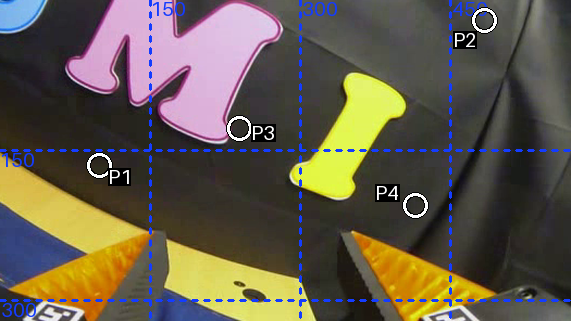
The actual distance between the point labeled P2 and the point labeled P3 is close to 70.5 centimetres.
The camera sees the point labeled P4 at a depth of 82.0 centimetres.
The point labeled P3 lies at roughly 69.0 centimetres from the camera.
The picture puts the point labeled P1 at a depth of 68.6 centimetres.
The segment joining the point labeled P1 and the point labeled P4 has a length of 73.5 centimetres.
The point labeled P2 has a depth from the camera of 74.4 centimetres.
